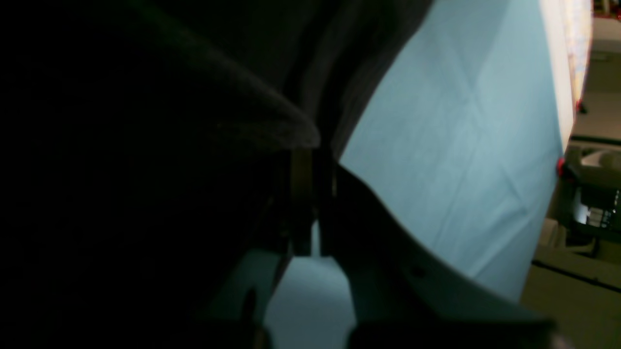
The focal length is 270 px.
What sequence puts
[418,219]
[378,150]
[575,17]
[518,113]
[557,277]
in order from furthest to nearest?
1. [557,277]
2. [575,17]
3. [518,113]
4. [418,219]
5. [378,150]

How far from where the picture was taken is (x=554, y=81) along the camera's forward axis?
0.570 metres

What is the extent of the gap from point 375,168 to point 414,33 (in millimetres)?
109

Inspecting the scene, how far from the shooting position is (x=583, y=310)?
150.3cm

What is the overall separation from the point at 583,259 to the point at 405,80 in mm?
2232

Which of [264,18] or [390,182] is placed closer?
[264,18]

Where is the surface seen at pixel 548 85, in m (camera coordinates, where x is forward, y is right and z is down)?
(0.543, 0.489, -0.186)

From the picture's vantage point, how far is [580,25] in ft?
2.060

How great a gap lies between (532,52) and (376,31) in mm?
434

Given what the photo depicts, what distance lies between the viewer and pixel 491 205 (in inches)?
17.44

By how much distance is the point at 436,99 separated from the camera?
0.272 m

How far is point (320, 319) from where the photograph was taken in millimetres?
220

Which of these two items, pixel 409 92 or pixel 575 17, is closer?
pixel 409 92

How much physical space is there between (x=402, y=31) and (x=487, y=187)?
0.328 meters

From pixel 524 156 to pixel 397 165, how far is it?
1.400ft

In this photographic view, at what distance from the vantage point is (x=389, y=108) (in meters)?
0.224

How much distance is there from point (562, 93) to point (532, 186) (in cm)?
24.9

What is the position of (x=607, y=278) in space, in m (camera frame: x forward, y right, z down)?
(1.519, 1.729, 0.609)

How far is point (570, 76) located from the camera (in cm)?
65.3

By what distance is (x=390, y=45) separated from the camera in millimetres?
190

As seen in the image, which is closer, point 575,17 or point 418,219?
point 418,219

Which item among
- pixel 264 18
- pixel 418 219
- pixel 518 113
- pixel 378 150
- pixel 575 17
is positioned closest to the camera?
pixel 264 18

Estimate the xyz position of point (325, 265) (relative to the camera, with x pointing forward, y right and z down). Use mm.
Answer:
(211, 11, 72)
